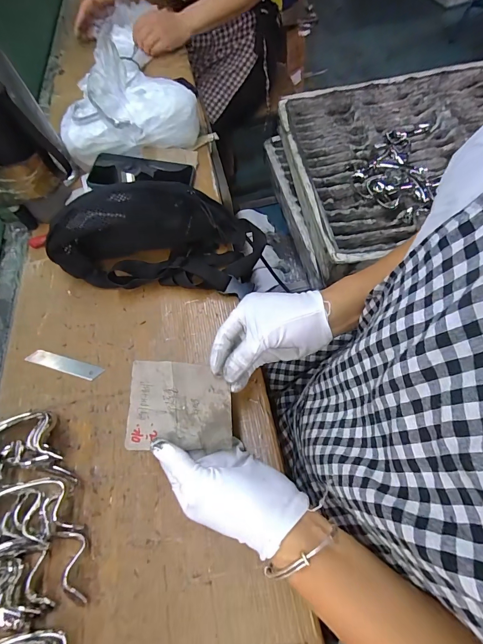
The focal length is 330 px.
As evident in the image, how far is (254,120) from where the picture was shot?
40.45 inches

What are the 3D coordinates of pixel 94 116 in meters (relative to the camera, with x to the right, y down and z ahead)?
(-0.245, -0.340, 0.550)

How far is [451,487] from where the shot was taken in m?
0.177

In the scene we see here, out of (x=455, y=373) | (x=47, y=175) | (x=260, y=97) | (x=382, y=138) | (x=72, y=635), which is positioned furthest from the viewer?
(x=260, y=97)

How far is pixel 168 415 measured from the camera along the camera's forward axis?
304mm

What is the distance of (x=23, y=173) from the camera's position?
0.465m

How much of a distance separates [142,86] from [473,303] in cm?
60.1

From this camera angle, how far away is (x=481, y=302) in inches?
6.65

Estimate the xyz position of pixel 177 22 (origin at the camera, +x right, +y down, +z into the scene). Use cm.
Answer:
(-15.0, -70.7, 78.6)

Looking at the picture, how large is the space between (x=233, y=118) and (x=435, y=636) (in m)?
1.112

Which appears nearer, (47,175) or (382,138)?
(47,175)

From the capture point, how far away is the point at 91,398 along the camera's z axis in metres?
0.383

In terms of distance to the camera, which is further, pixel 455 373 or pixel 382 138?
pixel 382 138

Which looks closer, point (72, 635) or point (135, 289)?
point (72, 635)

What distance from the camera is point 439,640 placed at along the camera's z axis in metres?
0.214

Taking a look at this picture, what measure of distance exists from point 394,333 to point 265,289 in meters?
0.537

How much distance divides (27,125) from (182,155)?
0.225 meters

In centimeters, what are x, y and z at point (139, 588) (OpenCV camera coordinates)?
(-9.0, 23.4, 28.8)

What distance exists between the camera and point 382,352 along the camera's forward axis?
23.7cm

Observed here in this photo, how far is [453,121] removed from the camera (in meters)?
0.738

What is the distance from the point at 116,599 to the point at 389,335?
1.047ft

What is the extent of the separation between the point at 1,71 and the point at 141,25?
492 millimetres

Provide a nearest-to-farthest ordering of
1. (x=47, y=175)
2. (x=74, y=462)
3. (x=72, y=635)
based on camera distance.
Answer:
(x=72, y=635) → (x=74, y=462) → (x=47, y=175)
